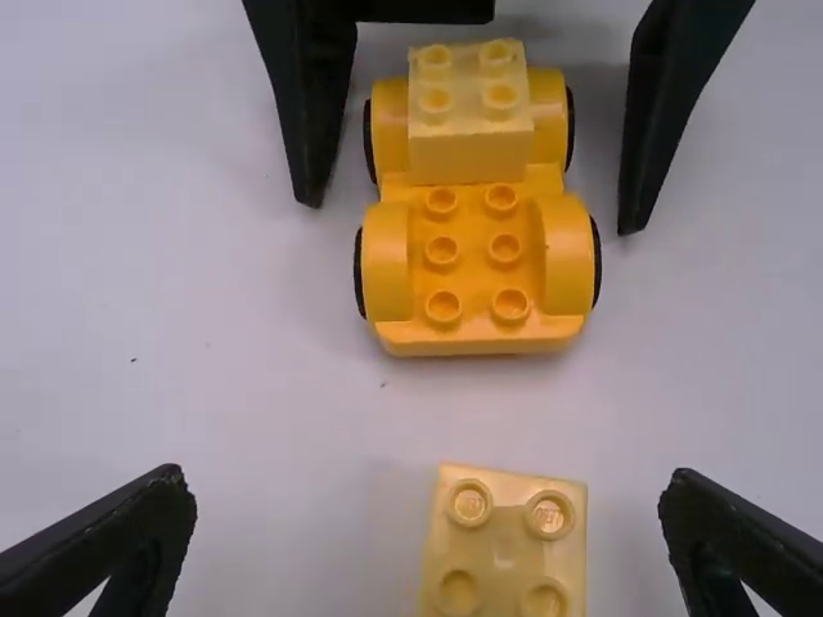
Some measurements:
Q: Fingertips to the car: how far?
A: 2.3 inches
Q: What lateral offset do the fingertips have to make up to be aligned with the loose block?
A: right by 0.7 inches
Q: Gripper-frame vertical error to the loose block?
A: down by 0.6 inches
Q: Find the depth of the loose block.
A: 4.0 inches
